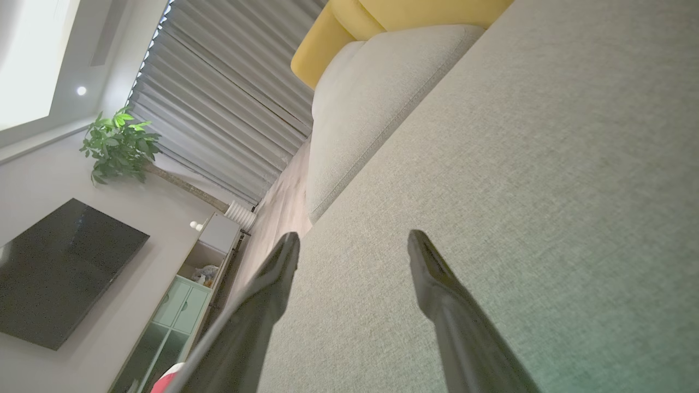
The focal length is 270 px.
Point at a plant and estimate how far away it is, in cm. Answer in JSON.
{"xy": [117, 144], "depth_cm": 260.3}
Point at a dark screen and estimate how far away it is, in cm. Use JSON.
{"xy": [55, 273], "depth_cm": 185.5}
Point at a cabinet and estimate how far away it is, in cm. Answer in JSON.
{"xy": [186, 301], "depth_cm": 213.0}
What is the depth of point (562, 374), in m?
0.112
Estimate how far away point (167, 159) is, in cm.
363.6
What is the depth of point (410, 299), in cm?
18.9
